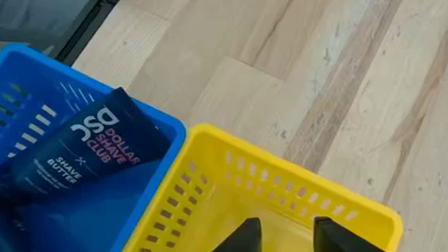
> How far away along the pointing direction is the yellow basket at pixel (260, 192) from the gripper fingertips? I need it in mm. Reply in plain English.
The forward distance from the fingertips along the tool axis to the yellow basket at pixel (260, 192) is 99 millimeters.
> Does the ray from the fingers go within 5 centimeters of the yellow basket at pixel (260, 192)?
yes
